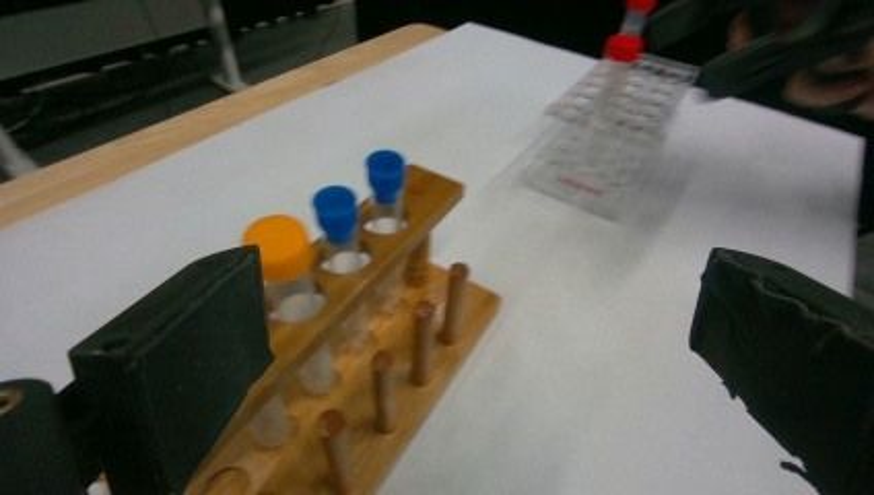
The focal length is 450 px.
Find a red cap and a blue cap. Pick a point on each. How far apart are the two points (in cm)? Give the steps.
Red cap: pixel (623, 48), depth ≈ 28.2 cm
Blue cap: pixel (386, 161), depth ≈ 18.3 cm
Gap in the image plane ≈ 16.6 cm
Depth gap = 28.2 − 18.3 = 9.9 cm
Straight-line distance = √(gap in the image plane² + depth gap²) = √(16.6² + 9.9²) = 19.3 cm
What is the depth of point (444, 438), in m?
0.225
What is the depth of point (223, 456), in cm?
19.6
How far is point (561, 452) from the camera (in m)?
0.222
